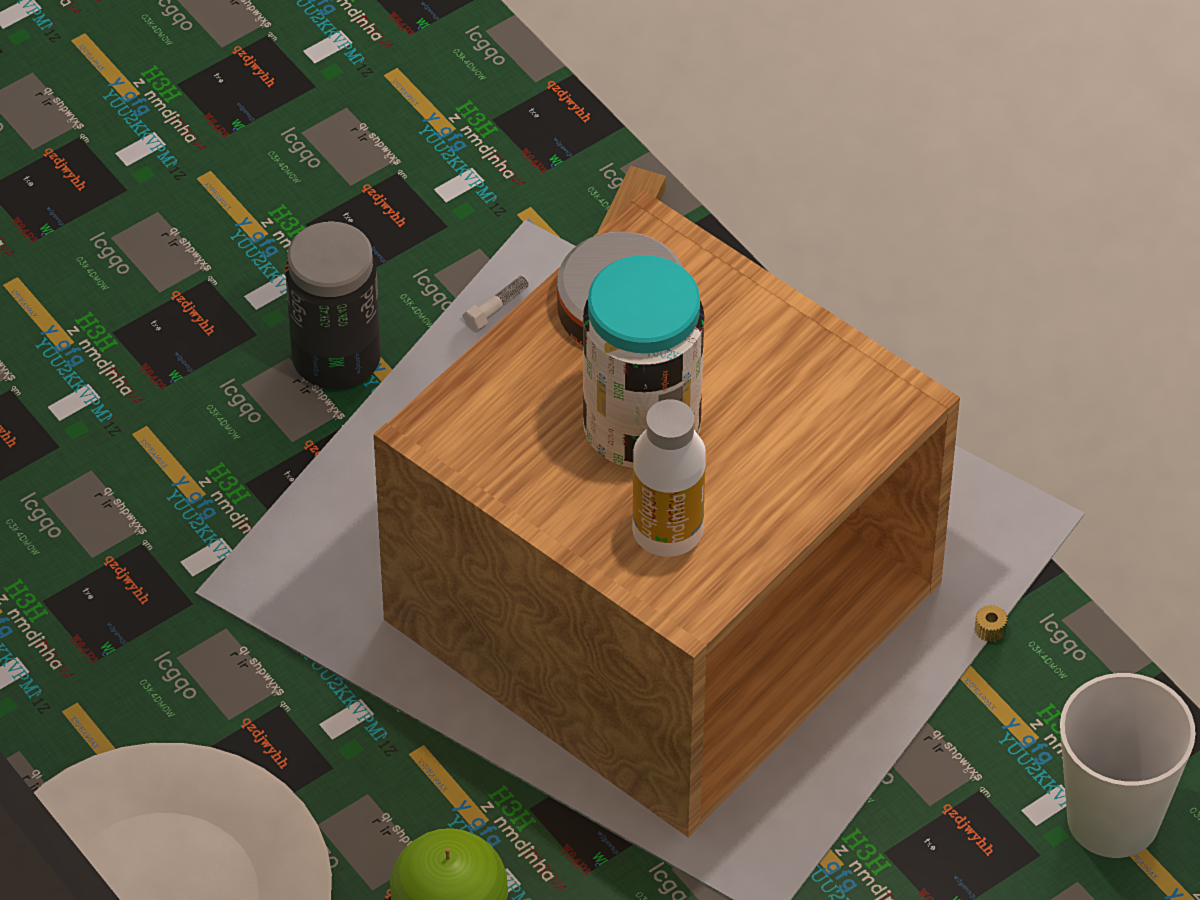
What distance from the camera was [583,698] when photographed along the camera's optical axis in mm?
3257

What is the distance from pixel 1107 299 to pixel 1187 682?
0.419m

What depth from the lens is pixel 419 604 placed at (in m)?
3.335

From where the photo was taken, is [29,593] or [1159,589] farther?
[1159,589]

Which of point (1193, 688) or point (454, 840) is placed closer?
point (454, 840)

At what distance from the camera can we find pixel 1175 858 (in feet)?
10.753

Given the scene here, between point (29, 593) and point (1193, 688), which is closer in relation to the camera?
point (29, 593)

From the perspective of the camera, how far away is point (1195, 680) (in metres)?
4.204

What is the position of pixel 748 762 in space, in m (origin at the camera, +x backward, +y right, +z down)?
(-3.304, 0.099, 0.209)

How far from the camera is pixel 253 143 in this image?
3649 millimetres

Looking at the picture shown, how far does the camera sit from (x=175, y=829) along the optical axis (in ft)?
10.774

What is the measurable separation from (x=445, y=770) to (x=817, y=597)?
0.286 metres

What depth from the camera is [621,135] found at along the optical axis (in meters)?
3.655

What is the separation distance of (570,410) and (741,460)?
0.118 meters

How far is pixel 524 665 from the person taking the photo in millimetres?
3285

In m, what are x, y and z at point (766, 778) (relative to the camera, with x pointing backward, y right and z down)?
(-3.312, 0.112, 0.220)

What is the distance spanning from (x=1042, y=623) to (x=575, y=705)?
34.6 cm
